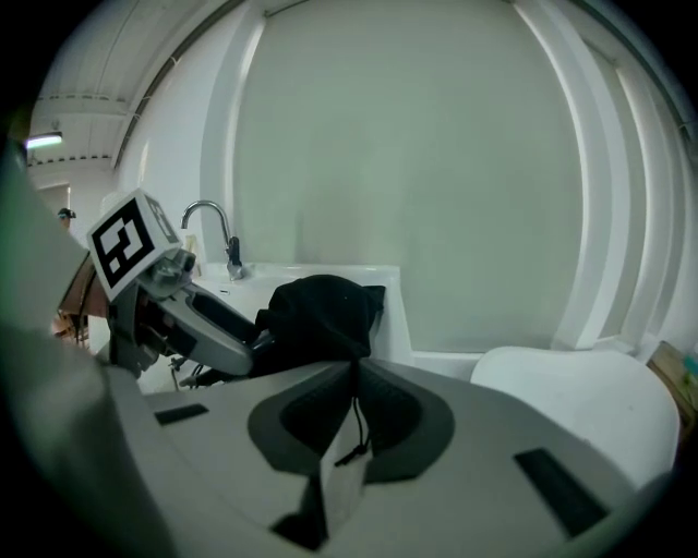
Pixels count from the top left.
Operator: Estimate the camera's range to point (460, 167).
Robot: 0.431 metres.
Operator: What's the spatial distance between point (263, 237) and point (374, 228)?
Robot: 0.464 metres.
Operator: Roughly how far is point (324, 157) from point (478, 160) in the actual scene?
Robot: 0.538 metres.
